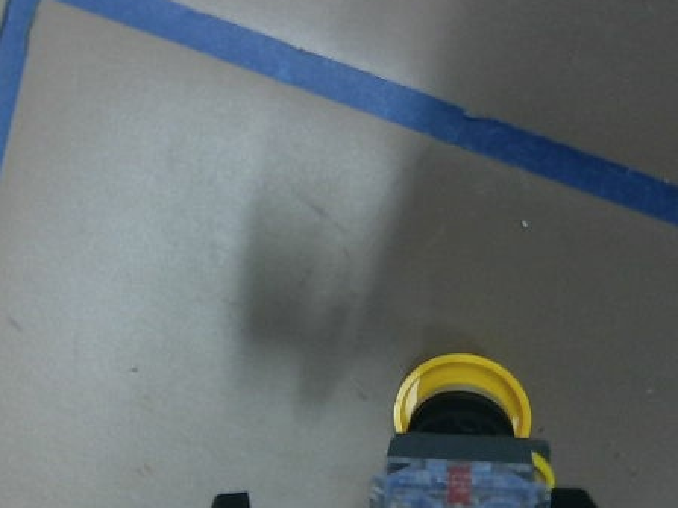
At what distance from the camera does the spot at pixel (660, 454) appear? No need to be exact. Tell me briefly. Roughly 21cm from the viewpoint.
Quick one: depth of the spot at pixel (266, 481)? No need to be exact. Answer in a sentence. Its depth is about 22cm.
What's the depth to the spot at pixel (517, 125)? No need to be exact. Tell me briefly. Close to 19cm.
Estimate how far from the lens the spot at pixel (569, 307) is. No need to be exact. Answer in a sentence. I'd say 20cm.
